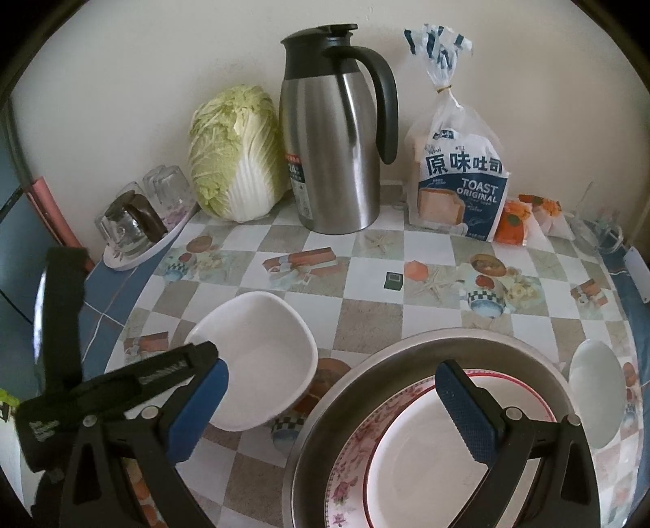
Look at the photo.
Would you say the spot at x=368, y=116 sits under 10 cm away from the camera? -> no
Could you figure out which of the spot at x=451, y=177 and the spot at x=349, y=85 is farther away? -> spot at x=451, y=177
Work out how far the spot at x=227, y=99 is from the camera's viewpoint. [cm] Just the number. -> 23.3
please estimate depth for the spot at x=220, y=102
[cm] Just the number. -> 23.4
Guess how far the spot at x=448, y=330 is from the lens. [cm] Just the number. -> 16.9
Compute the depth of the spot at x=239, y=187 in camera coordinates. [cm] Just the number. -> 30.3
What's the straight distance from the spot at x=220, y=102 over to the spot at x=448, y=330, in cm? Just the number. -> 35.9
